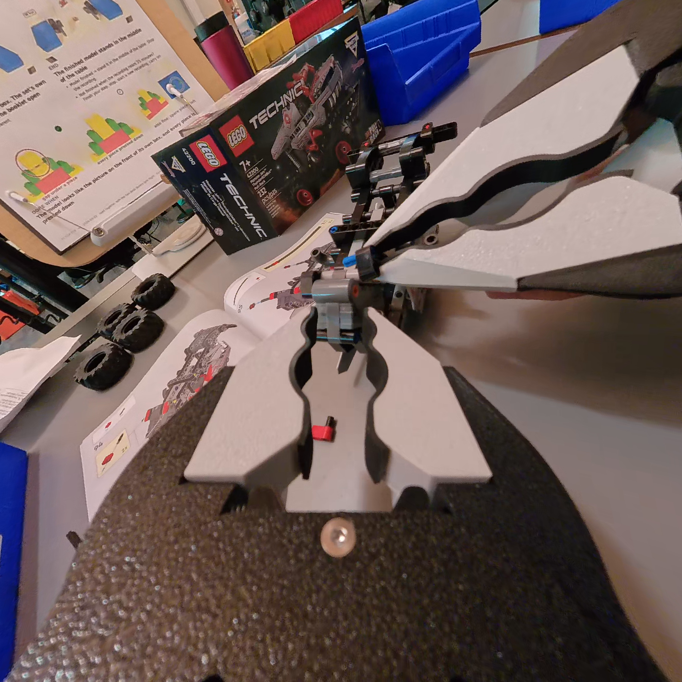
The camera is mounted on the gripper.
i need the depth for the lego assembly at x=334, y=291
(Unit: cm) about 14.2 centimeters
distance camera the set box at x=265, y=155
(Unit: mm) about 349 millimeters
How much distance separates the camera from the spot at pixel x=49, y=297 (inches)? about 26.2 inches
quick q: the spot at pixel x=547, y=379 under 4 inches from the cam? no
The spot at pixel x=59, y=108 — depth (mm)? about 340 millimeters
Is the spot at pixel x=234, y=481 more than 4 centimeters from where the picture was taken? yes
